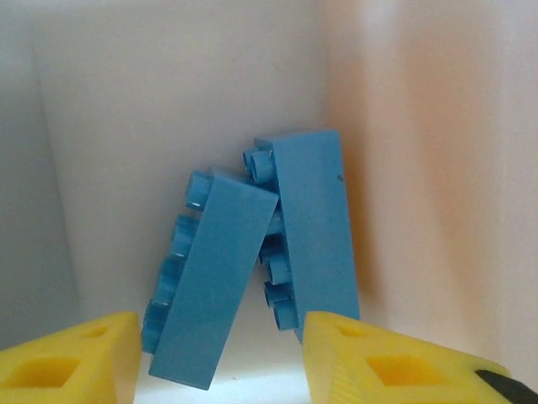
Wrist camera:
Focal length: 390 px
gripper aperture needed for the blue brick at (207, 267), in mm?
25mm
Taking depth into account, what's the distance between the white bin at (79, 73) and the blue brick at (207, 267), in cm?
7.6cm
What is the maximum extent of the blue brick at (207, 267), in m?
0.063m
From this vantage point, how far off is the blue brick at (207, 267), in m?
0.109m
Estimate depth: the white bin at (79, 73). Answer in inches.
5.1in
